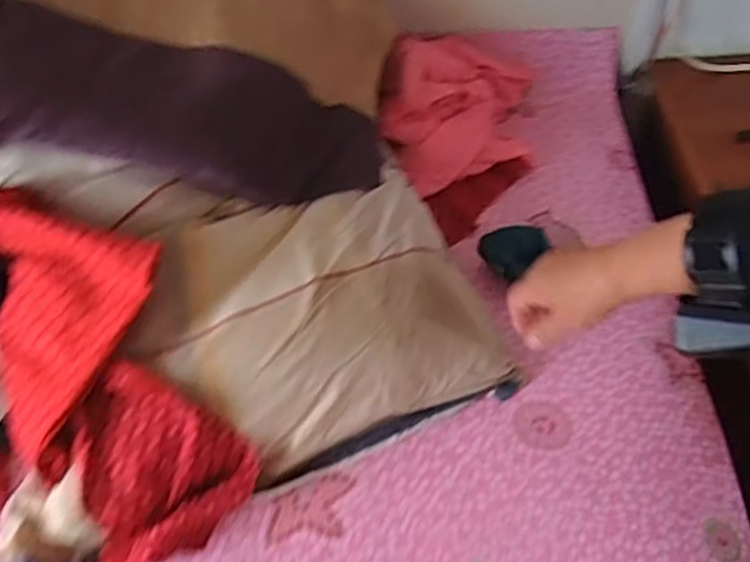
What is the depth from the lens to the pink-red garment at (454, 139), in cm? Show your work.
Edge pixels: (452, 35), (452, 245)
Physical span across the line of sight ≈ 24.9 cm
Span in pixels = 245 − 35 = 210 px
Focal length ≈ 720 px
Distance from the camera = focal length × physical span ÷ span in pixels = 720 × 24.9 ÷ 210 = 85.4 cm
